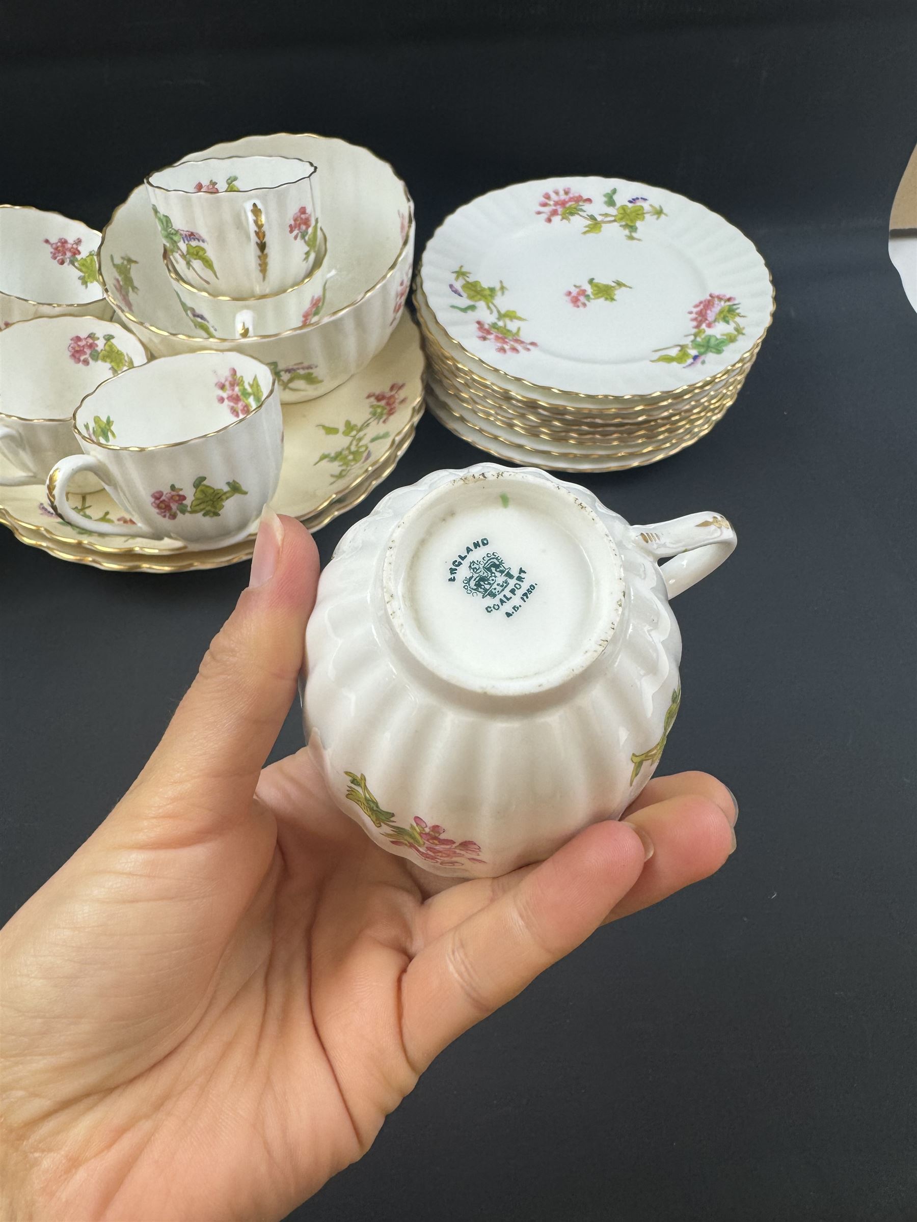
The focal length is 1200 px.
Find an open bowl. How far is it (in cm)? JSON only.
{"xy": [351, 254], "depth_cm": 51.6}
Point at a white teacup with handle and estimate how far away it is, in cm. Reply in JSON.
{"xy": [180, 447], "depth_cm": 40.7}
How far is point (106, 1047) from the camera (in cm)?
33.3
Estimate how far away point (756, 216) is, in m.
0.631
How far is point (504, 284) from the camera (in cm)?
53.3
